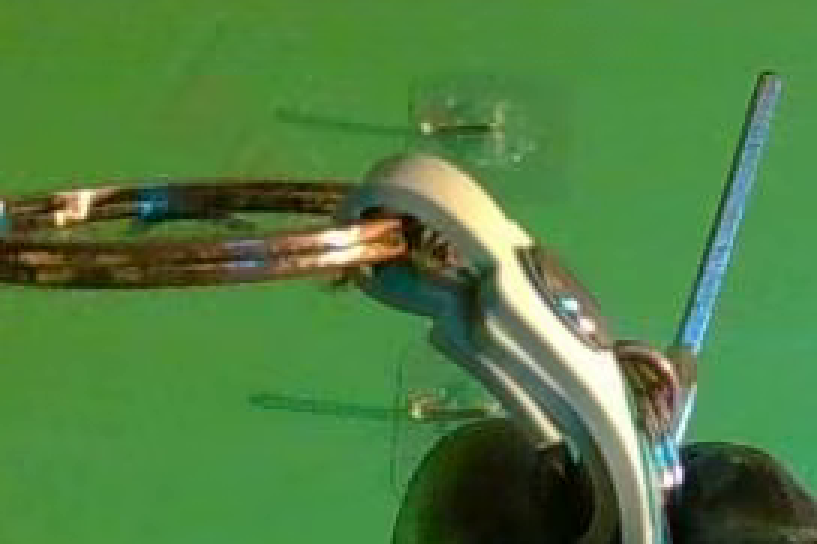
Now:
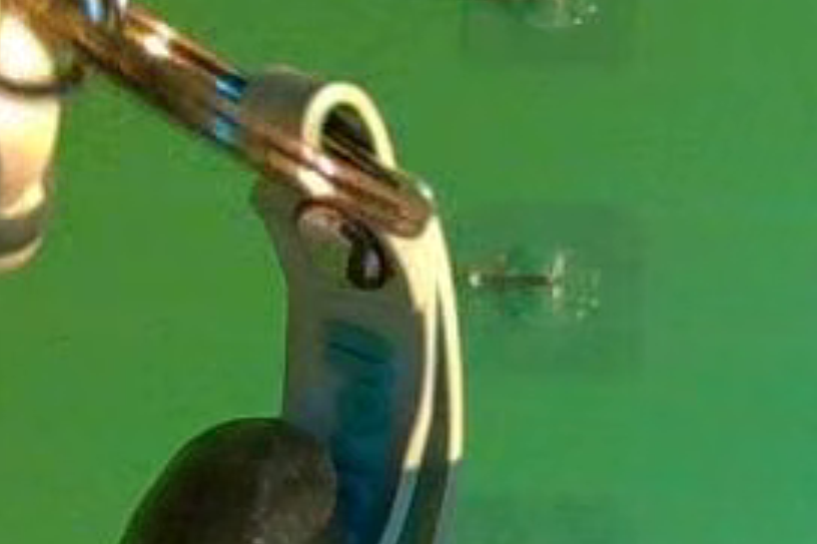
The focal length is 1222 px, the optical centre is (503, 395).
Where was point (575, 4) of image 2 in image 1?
[514, 142]
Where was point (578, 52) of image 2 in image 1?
[516, 189]
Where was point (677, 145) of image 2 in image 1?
[612, 280]
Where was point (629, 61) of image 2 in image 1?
[565, 198]
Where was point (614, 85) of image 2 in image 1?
[551, 221]
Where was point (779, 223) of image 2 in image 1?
[711, 356]
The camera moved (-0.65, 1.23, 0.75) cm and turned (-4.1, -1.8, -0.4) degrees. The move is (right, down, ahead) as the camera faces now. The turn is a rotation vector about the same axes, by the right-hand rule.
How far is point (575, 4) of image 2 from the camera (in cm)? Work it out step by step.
In image 1: (514, 142)
Lens distortion: small
Corrected for the turn = (514, 142) rotated by (4.1, 1.8, 0.4) degrees = (555, 49)
Shift in y = 49 − 4 = 45 px
Pixels from centre = 49 − 395 = -346 px
Depth = (focal length × move down − pixels from centre × move ahead) ÷ shift = (1222 × 1.23 − (-346) × 0.75) ÷ 45 = (1503.06 − (-259.5)) ÷ 45 = 1762.56 ÷ 45 = 39.2 cm
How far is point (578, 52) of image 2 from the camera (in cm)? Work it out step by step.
In image 1: (516, 189)
Lens distortion: small
Corrected for the turn = (516, 189) rotated by (4.1, 1.8, 0.4) degrees = (557, 98)
Shift in y = 98 − 52 = 46 px
Pixels from centre = 98 − 395 = -297 px
Depth = (focal length × move down − pixels from centre × move ahead) ÷ shift = (1222 × 1.23 − (-297) × 0.75) ÷ 46 = (1503.06 − (-222.75)) ÷ 46 = 1725.81 ÷ 46 = 37.5 cm
